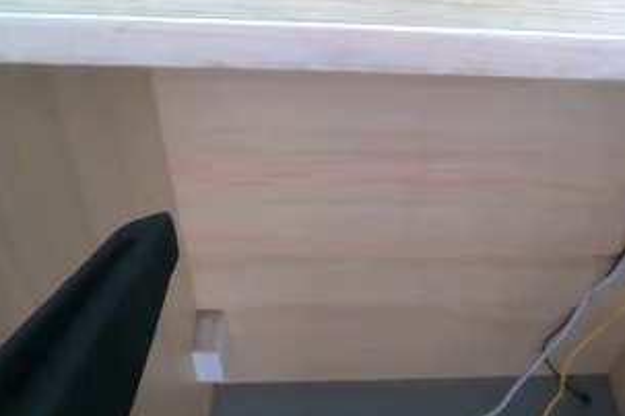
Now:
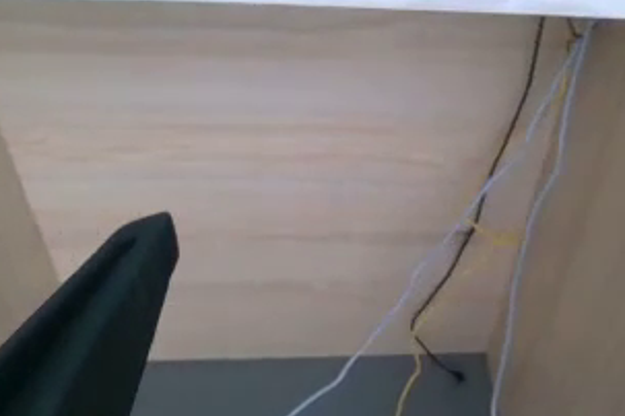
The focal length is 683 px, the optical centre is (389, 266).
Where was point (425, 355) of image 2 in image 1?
[555, 376]
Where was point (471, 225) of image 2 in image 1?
out of view
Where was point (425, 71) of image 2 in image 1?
[613, 95]
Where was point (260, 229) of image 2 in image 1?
[411, 254]
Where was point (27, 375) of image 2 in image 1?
on the gripper
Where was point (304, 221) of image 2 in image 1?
[456, 245]
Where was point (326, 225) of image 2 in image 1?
[478, 249]
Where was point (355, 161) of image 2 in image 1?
[522, 186]
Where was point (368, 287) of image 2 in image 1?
[505, 310]
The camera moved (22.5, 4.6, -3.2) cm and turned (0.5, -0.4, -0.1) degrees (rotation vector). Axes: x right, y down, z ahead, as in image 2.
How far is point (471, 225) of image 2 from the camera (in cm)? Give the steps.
Same point in image 1: out of view, so can't triangulate
Estimated depth ≈ 102.1 cm
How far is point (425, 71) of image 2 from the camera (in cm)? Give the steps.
Same point in image 1: (613, 95)
Lens distortion: small
Corrected for the turn = (613, 95) rotated by (-0.5, 0.4, 0.1) degrees = (618, 101)
Shift in x = 618 - 425 = 193 px
Pixels from centre = 618 - 389 = 229 px
Depth = (focal length * move right - pixels from centre * move ahead) / shift = (683 * 22.5 - 229 * (-3.2)) / 193 = (15367.5 - (-732.8)) / 193 = 16100.3 / 193 = 83.4 cm
